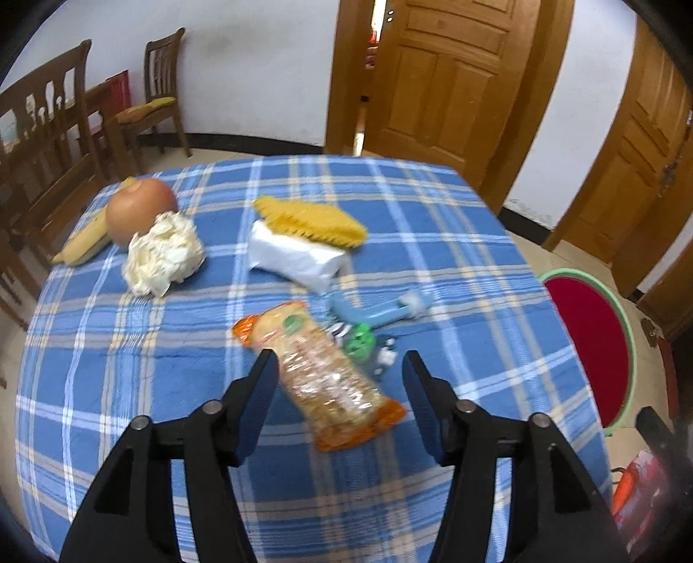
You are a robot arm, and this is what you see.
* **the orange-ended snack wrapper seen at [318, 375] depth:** 13.9 cm
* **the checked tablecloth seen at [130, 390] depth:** 12.8 cm
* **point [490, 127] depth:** 105.8 cm
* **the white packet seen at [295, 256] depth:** 18.3 cm
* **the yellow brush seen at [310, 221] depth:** 18.7 cm
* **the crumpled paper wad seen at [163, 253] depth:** 15.5 cm
